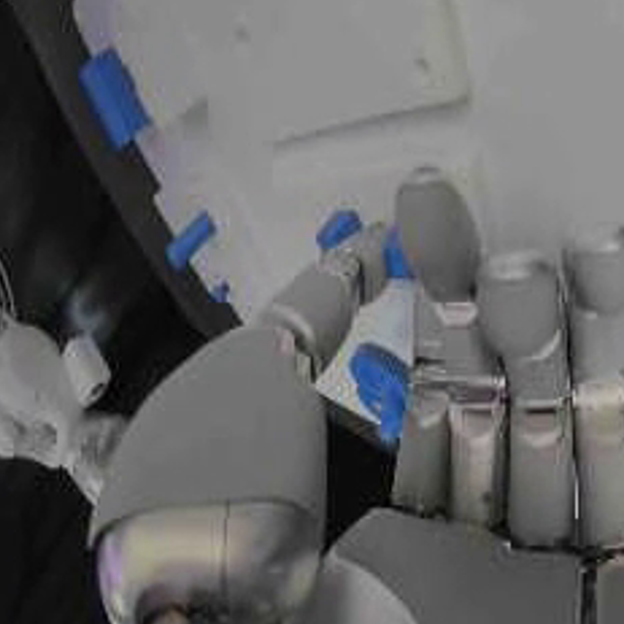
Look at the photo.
Q1. distance from camera to point (x=406, y=90)? Answer in inches. Return JSON.
A1. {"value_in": 4.0}

Q2. Depth to point (x=314, y=198), please. Answer in inches. Return JSON.
A2. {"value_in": 6.6}

Q3. distance from point (x=420, y=39) to point (x=371, y=198)? Answer in inches. Return JSON.
A3. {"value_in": 2.3}

